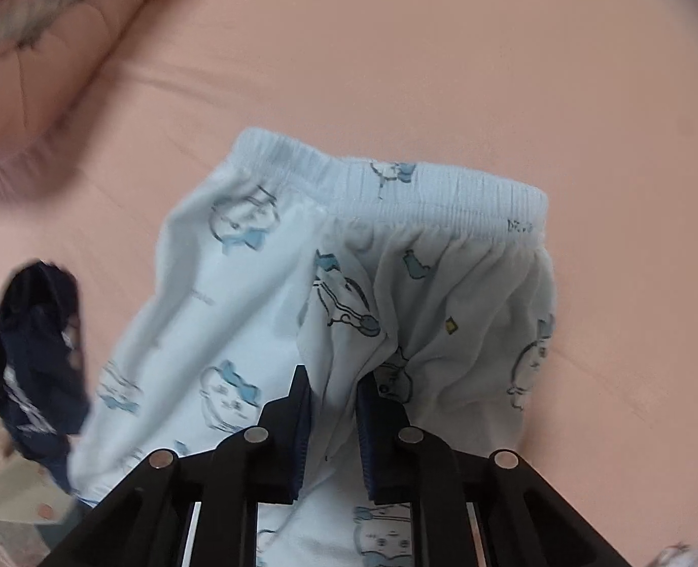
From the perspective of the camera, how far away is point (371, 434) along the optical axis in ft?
0.26

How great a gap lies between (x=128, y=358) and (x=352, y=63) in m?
0.19

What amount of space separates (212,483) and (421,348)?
8.0 centimetres

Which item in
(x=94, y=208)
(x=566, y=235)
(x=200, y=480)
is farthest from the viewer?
(x=94, y=208)

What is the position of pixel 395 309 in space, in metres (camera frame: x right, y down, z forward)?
(0.016, 0.009, 0.108)

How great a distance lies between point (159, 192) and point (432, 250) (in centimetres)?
14.7

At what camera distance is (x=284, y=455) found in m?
0.07

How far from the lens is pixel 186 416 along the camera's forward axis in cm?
12.7

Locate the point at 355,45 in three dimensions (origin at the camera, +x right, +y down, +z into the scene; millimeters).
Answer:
(5, -126, 131)

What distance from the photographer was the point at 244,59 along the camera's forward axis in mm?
140

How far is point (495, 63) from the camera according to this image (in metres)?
0.12

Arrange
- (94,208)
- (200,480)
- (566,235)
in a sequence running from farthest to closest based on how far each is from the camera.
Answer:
1. (94,208)
2. (566,235)
3. (200,480)

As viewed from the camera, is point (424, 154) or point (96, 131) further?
point (96, 131)

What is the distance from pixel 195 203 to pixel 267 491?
0.390ft

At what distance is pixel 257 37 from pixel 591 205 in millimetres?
204

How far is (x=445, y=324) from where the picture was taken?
10.6 cm

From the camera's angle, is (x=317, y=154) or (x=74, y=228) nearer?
(x=317, y=154)

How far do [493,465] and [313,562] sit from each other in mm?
124

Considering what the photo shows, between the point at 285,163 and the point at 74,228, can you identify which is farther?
the point at 74,228

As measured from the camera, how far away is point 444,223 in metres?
0.10

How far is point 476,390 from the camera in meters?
0.11

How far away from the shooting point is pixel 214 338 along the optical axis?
0.403 feet

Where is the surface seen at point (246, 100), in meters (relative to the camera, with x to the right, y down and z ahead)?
(-0.053, -0.098, 0.140)
